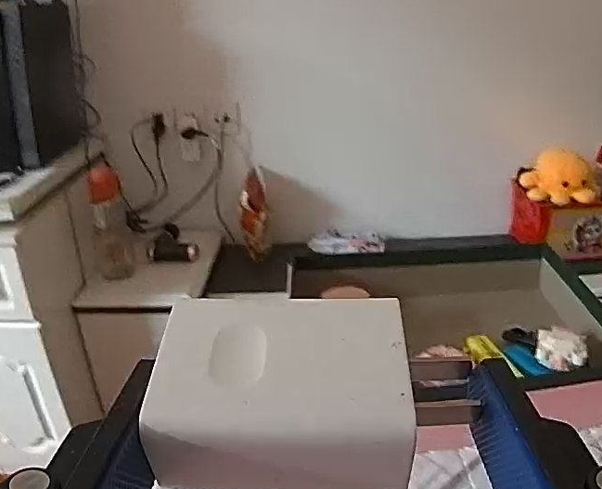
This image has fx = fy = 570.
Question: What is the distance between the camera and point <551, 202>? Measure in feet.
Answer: In camera coordinates, point <551, 202> has a depth of 4.2 ft.

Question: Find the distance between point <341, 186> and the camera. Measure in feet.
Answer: The estimated depth of point <341, 186> from the camera is 4.9 ft.

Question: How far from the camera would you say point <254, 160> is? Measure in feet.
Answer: From where the picture was taken, point <254, 160> is about 4.8 ft away.

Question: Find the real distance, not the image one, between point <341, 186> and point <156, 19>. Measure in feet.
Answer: Point <341, 186> and point <156, 19> sit about 2.1 ft from each other.

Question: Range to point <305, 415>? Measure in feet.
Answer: The estimated depth of point <305, 415> from the camera is 0.3 ft.

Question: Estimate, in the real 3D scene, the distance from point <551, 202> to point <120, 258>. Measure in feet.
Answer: In the real scene, point <551, 202> and point <120, 258> are separated by 3.4 ft, point to point.

